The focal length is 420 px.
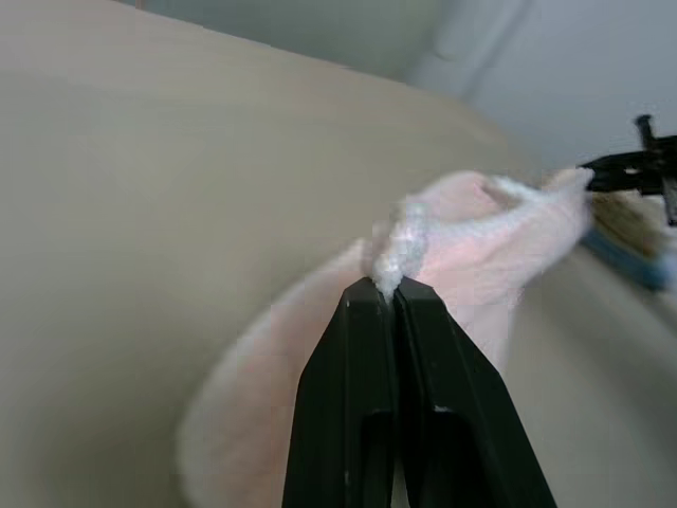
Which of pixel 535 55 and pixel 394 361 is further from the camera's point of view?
pixel 535 55

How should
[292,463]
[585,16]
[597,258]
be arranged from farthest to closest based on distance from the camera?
[585,16] > [597,258] > [292,463]

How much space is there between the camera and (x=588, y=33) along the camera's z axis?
0.82 meters

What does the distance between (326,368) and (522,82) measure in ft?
3.18

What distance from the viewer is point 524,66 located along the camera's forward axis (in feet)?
2.83

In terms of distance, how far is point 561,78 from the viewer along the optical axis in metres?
0.84

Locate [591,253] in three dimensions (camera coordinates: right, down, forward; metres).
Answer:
(0.327, -0.002, 0.533)

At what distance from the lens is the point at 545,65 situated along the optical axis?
848 mm

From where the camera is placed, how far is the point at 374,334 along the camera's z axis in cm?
7.0

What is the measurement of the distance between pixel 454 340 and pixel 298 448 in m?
0.03

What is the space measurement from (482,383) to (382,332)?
18 millimetres

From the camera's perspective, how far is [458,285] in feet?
0.41

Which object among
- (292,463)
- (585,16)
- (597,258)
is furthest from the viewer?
(585,16)

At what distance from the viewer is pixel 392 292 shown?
0.277 ft

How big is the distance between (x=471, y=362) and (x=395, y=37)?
3.209 feet

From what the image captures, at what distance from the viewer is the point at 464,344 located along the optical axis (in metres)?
0.07

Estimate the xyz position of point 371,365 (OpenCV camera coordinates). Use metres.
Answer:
(0.005, 0.017, 0.065)

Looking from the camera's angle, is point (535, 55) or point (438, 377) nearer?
point (438, 377)

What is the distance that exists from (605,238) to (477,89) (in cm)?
52.5

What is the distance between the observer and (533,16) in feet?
2.77

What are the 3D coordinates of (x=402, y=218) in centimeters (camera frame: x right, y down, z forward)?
(1.6, -0.9, 10.1)

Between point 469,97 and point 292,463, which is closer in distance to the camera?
point 292,463

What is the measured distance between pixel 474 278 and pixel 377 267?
52 mm
